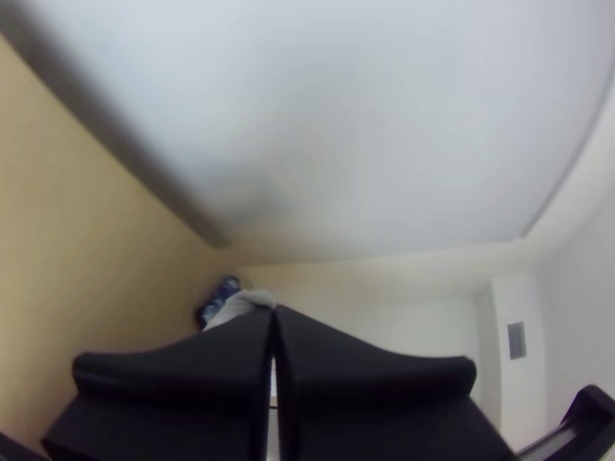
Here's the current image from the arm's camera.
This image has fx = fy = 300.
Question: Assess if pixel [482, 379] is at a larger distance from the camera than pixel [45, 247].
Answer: Yes

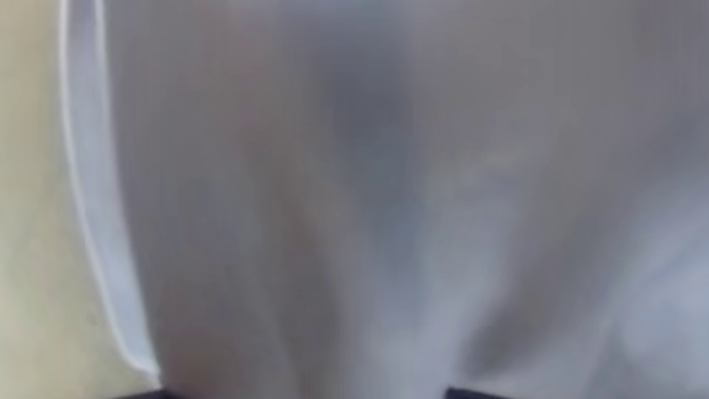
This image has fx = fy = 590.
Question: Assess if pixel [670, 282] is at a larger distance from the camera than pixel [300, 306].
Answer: Yes

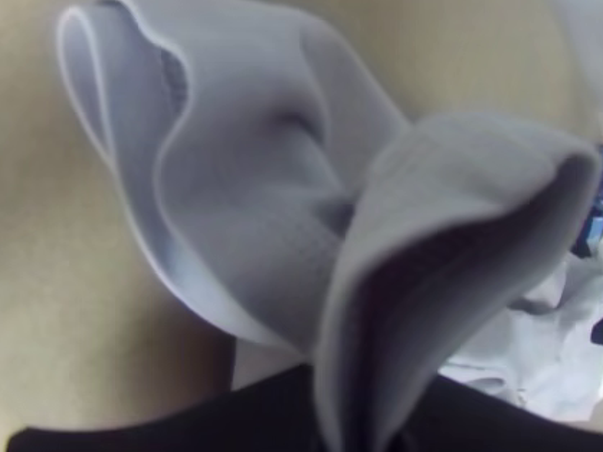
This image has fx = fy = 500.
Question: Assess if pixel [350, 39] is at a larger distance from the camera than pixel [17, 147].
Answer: Yes

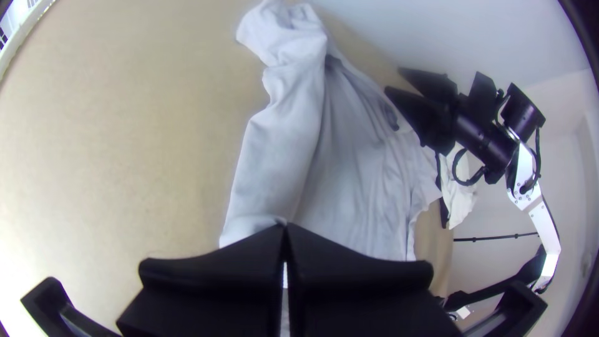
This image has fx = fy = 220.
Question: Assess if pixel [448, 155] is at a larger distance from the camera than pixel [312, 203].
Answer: Yes

